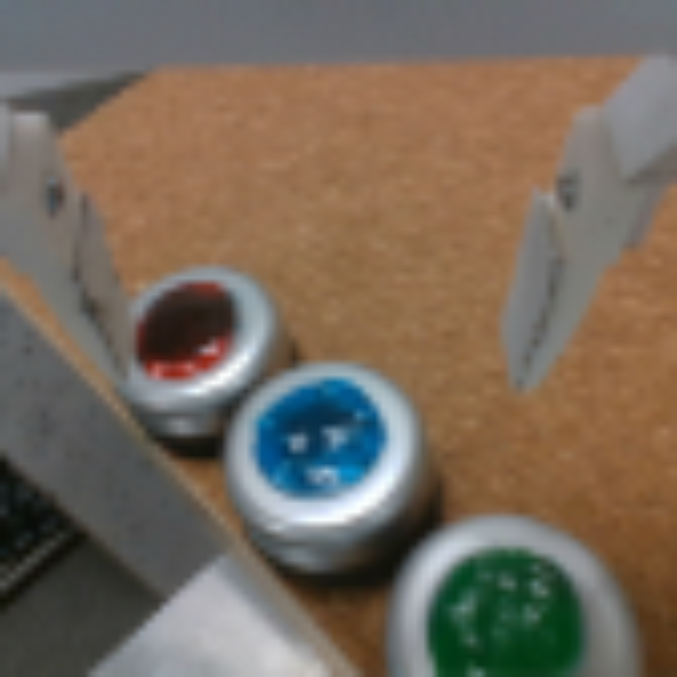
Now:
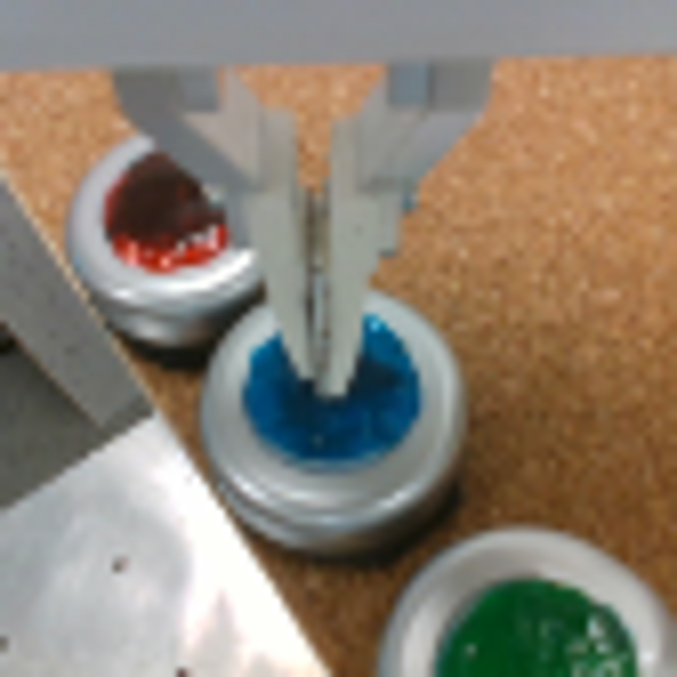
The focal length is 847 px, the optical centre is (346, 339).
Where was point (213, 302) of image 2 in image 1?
[226, 394]
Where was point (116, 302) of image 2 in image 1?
[154, 411]
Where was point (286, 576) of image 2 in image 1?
[316, 604]
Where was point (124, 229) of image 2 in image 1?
[151, 352]
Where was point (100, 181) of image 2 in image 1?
[131, 319]
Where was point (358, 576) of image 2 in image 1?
[374, 593]
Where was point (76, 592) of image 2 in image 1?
out of view
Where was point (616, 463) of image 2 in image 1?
[567, 466]
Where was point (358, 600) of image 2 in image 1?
[377, 611]
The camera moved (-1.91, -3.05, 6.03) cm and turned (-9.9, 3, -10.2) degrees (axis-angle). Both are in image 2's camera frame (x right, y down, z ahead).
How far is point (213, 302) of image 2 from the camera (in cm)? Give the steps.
In image 1: (226, 394)
Lens distortion: small
With the camera's turn undone = (226, 394) rotated by (9.9, -3, 10.2) degrees = (185, 221)
Disparity in y = 221 − 302 = -81 px
Pixels from centre = 221 − 339 = -118 px
Depth = (focal length × move down − pixels from centre × move ahead) / disparity = (847 × (-3.05) − (-118) × 6.03) / (-81) = (-2583.35 − (-711.54)) / (-81) = -1871.81 / (-81) = 23.1 cm
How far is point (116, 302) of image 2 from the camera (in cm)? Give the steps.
In image 1: (154, 411)
Lens distortion: small
With the camera's turn undone = (154, 411) rotated by (9.9, -3, 10.2) degrees = (109, 225)
Disparity in y = 225 − 302 = -77 px
Pixels from centre = 225 − 339 = -114 px
Depth = (focal length × move down − pixels from centre × move ahead) / disparity = (847 × (-3.05) − (-114) × 6.03) / (-77) = (-2583.35 − (-687.42)) / (-77) = -1895.93 / (-77) = 24.6 cm
